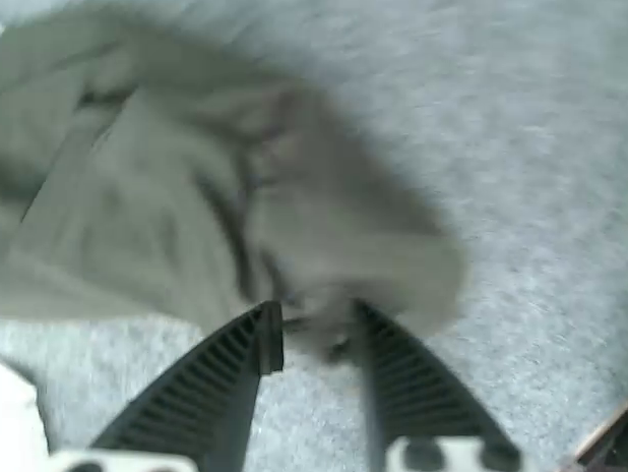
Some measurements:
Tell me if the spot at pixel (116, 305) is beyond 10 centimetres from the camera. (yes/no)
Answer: yes
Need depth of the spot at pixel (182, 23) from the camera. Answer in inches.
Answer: 8
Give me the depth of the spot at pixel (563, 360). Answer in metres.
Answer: 0.24
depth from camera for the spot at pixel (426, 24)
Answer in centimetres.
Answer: 21
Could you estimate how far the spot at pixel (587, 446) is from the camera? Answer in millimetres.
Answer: 250
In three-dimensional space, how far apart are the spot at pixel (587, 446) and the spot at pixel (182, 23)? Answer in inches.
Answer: 12
